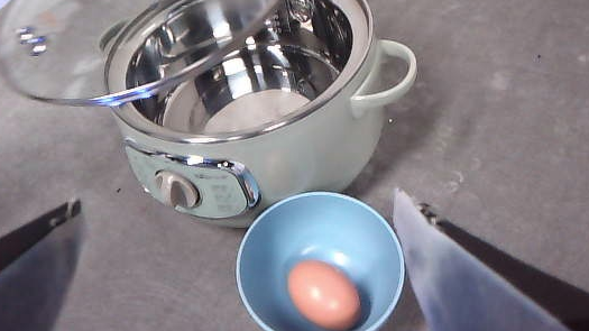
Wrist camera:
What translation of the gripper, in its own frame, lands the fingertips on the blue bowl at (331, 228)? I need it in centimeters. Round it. Right 7 cm; down 16 cm; forward 23 cm.
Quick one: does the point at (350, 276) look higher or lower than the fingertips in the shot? Lower.
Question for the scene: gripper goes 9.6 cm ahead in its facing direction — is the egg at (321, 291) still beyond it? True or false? True.
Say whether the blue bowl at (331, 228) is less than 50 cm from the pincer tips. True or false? True.
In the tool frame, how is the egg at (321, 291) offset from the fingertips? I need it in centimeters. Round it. Right 6 cm; down 18 cm; forward 18 cm.
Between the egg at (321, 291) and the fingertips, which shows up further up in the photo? The fingertips.
